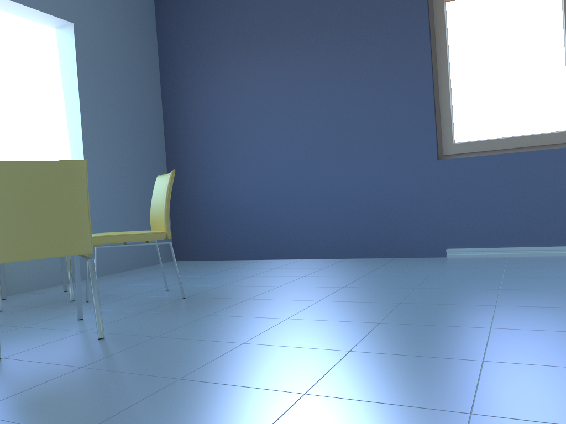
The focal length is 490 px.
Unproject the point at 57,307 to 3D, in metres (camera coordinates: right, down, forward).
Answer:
(-1.23, 0.52, 2.67)

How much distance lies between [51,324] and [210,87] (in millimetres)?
2747

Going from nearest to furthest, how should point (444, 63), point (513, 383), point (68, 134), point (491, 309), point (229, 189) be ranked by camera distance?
1. point (513, 383)
2. point (491, 309)
3. point (444, 63)
4. point (68, 134)
5. point (229, 189)

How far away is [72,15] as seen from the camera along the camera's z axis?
3.77 meters

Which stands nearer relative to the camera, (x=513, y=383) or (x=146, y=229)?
(x=513, y=383)

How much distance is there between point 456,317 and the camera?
1.86m

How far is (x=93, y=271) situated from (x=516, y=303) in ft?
5.60

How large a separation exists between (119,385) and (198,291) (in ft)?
4.82

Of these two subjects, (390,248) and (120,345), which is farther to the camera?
(390,248)

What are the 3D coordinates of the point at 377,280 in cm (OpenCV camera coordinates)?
(54, 39, 279)

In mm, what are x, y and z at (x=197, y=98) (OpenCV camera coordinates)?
(-785, -1038, 4479)

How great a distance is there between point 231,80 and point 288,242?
151 cm

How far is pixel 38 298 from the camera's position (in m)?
2.99

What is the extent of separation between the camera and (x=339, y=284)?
2.75 m

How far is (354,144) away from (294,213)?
76cm

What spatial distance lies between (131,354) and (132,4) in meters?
3.67

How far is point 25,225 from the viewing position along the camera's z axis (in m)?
1.79

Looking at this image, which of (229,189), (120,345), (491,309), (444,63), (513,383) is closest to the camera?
(513,383)

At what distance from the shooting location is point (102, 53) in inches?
158

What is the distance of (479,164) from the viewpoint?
345 cm

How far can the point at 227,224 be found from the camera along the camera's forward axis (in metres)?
4.40

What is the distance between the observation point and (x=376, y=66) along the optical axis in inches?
147
